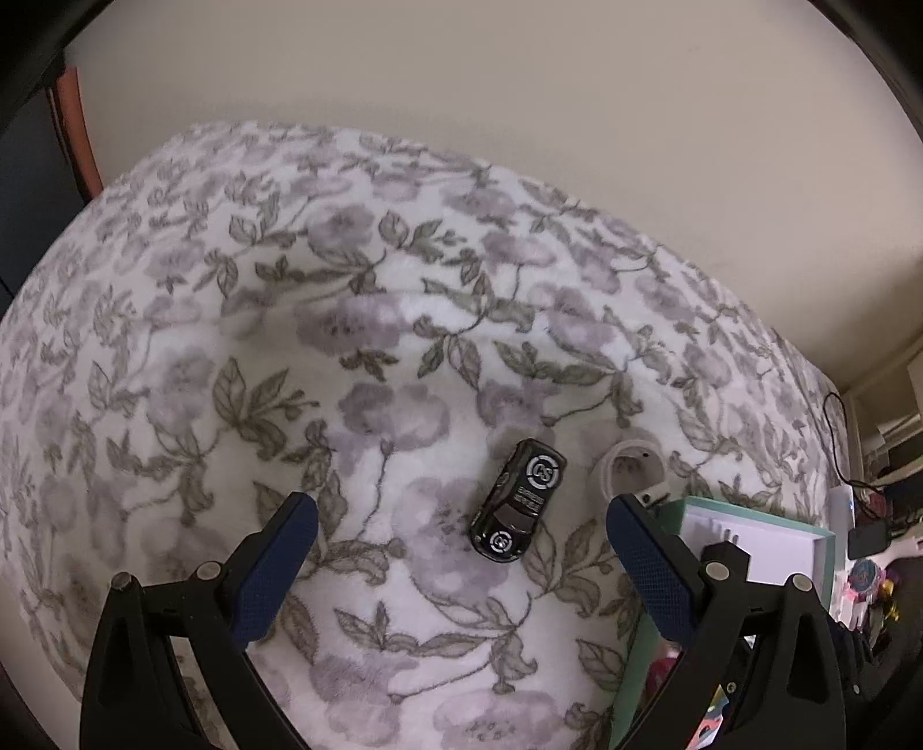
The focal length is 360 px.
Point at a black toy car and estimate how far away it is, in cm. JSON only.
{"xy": [505, 524], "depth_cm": 17.8}
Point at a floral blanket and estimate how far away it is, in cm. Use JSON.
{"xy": [347, 318], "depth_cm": 22.4}
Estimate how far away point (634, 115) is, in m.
0.255
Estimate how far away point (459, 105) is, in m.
0.311
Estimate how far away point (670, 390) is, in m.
0.255
